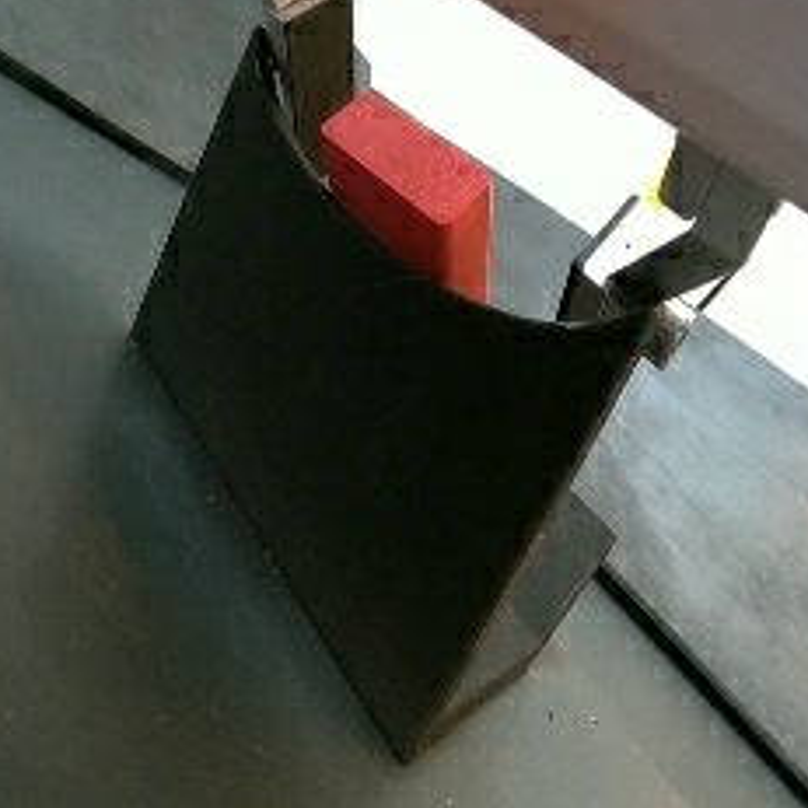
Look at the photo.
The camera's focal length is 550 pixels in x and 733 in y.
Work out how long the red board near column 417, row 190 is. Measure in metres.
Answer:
0.044 m
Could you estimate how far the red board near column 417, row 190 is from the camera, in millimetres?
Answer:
111 mm
